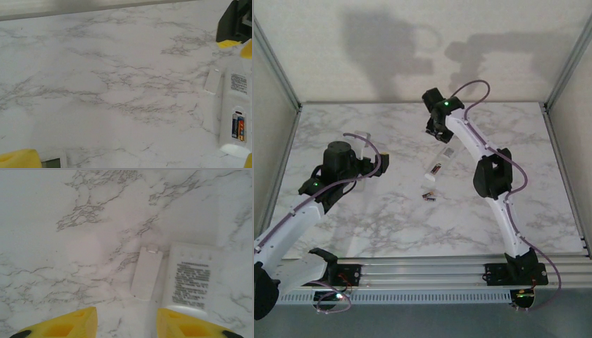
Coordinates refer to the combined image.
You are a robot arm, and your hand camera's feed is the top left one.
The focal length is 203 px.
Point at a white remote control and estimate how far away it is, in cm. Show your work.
Position in the image: (233, 105)
Opposite edges: (221, 109), (250, 109)
Span in pixels = 250 - 221 = 29 px
Physical span ≈ 5.2 cm
Distance from the camera = focal length · physical span / span in pixels = 203 · 5.2 / 29 = 36.4 cm
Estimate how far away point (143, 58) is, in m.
0.42
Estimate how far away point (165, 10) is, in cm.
52.0
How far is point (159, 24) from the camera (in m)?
0.49
